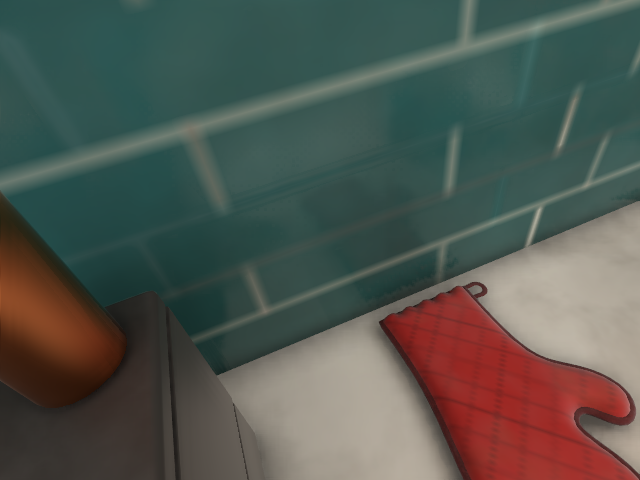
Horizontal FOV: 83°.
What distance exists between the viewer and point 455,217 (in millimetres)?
427

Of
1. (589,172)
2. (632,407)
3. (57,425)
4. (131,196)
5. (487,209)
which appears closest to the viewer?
(57,425)

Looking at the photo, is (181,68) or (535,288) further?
(535,288)

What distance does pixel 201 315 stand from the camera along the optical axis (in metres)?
0.38

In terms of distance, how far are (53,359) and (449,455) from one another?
1.119 ft

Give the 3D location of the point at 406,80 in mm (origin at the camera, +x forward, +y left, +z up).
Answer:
(300, -71, 131)

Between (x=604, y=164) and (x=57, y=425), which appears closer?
(x=57, y=425)

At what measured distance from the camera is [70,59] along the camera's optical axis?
21.5 cm

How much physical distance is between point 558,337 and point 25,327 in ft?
1.58

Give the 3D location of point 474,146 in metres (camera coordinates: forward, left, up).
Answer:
(0.370, -0.157, 0.095)

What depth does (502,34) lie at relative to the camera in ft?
1.00

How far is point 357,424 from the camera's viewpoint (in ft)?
1.25

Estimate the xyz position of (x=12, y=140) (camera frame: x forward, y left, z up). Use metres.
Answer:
(0.228, 0.192, 0.062)

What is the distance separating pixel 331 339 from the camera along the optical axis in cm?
45.9

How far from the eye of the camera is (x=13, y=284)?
0.452 feet

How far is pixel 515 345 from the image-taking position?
0.39 metres

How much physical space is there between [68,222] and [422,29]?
30.4cm

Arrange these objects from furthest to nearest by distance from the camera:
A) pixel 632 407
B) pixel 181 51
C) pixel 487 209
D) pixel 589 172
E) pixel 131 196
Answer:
pixel 589 172 > pixel 487 209 > pixel 632 407 > pixel 131 196 > pixel 181 51

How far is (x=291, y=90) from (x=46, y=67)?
15.1 cm

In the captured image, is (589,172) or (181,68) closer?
(181,68)

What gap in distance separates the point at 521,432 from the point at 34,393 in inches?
14.41

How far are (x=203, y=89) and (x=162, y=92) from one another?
0.03 metres

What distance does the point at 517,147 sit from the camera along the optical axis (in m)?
0.39
